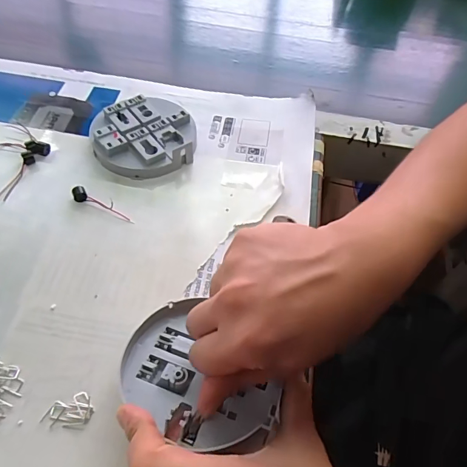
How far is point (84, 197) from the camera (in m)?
0.35
